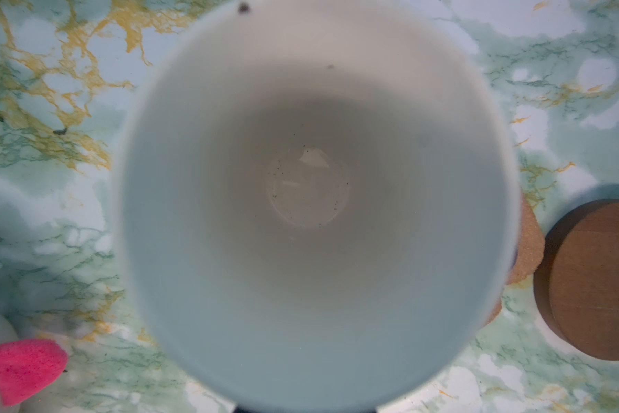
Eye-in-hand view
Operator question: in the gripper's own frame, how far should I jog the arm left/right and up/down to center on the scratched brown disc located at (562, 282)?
It's 19.0 centimetres right and 4.1 centimetres down in the gripper's frame.
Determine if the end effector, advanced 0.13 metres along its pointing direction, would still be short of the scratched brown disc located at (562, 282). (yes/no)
no
